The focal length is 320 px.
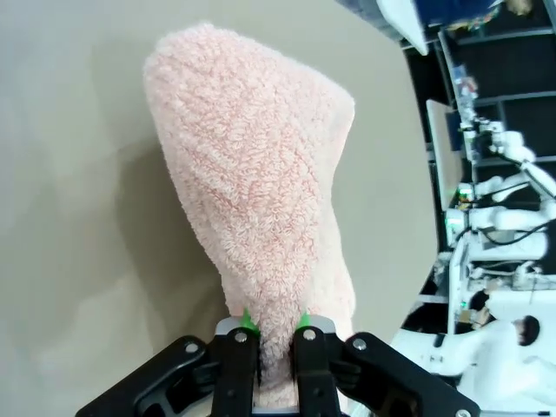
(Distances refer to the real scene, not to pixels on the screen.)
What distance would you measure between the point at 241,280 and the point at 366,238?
0.338 m

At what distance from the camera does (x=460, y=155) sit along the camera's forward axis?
7.387 feet

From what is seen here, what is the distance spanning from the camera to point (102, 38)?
0.518 ft

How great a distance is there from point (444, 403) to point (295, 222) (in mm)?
90

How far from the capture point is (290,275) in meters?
0.129

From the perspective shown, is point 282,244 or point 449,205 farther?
point 449,205

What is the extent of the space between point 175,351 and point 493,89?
463.5 cm

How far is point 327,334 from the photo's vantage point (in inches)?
4.60

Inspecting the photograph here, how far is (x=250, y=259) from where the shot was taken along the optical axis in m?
0.126

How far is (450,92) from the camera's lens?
3266 millimetres

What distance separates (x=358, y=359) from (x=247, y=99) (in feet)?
0.362

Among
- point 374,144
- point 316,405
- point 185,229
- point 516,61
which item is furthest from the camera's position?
point 516,61

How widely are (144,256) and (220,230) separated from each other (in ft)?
0.280

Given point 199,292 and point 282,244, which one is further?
point 199,292

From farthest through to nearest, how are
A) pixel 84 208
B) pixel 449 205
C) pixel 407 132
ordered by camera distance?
1. pixel 449 205
2. pixel 407 132
3. pixel 84 208

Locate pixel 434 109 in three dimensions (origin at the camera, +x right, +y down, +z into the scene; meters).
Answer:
(0.885, -0.587, 1.554)

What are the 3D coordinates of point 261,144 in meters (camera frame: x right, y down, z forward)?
(-0.006, -0.029, 0.128)

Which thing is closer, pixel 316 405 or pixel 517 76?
pixel 316 405

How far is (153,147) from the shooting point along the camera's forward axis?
191 millimetres

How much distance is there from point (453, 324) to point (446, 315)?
0.129 meters

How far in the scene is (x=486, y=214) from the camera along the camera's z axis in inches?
59.80

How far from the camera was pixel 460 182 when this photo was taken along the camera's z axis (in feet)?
7.101

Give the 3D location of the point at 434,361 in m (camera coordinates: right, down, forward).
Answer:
(0.402, 0.378, 0.673)
